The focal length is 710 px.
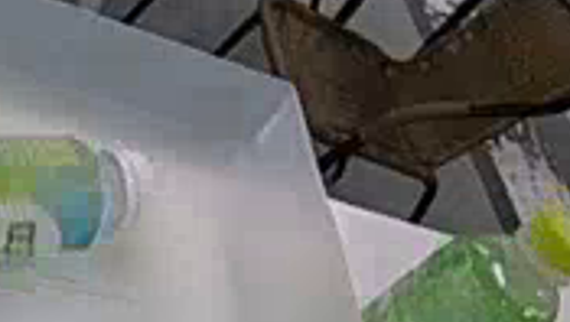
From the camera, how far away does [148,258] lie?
1.174ft

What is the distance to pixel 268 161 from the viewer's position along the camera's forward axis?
380 mm

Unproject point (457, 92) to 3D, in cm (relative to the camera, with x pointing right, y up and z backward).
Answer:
(35.3, 13.9, -153.4)

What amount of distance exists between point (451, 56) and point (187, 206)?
1298mm

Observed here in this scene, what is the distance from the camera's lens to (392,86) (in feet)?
5.496

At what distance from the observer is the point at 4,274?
0.304m

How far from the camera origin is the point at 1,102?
358 mm

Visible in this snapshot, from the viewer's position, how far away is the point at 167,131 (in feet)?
1.311

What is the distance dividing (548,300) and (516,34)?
1.288 m

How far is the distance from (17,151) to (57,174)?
1.9 cm

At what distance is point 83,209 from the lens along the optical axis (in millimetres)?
300

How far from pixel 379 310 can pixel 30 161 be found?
0.592ft

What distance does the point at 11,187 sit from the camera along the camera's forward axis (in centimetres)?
27.6

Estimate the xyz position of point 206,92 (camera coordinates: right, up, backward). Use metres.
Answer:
(-0.043, 0.036, -0.375)

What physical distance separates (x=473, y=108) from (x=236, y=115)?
0.923 meters

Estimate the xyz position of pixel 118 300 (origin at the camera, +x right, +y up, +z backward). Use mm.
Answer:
(-81, -68, -330)

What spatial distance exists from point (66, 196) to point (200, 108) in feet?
0.369

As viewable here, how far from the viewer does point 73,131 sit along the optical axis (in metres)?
0.378
